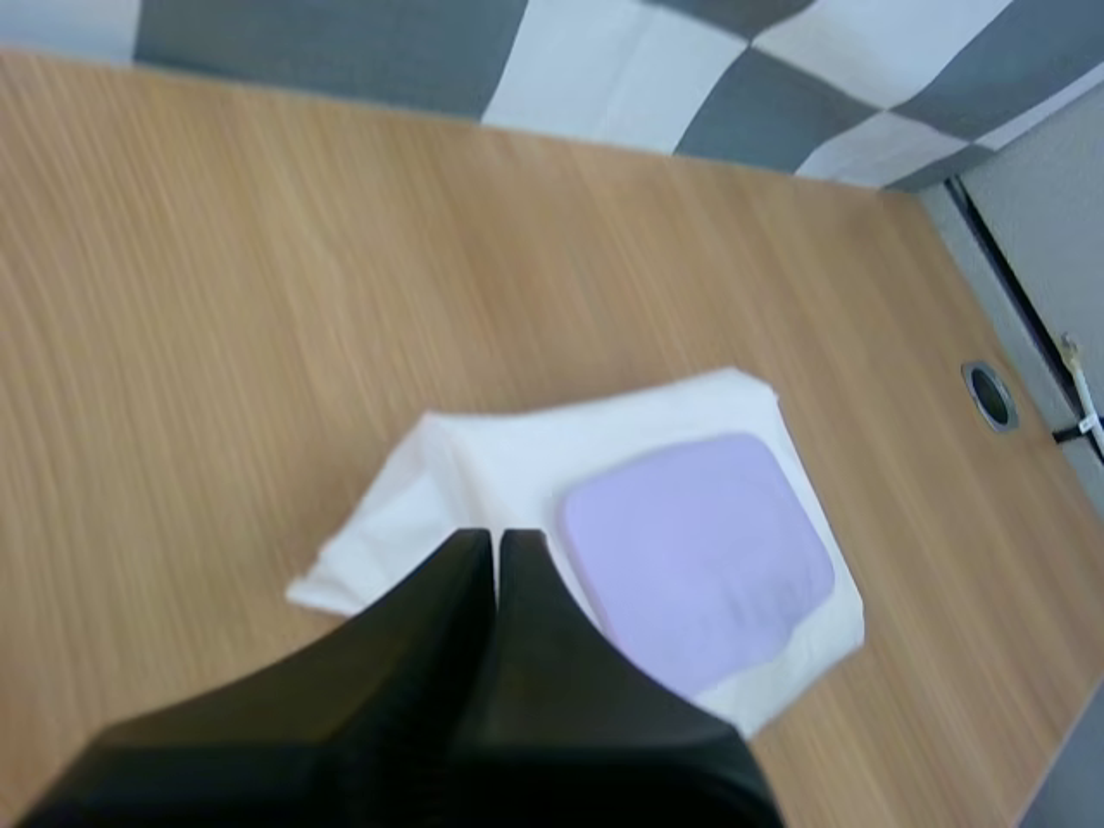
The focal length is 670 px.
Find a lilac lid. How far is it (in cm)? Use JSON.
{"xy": [699, 552], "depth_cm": 20.8}
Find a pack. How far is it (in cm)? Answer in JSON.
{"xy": [468, 485], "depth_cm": 19.7}
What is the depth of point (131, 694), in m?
0.182
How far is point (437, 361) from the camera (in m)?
0.282
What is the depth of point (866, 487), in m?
0.420
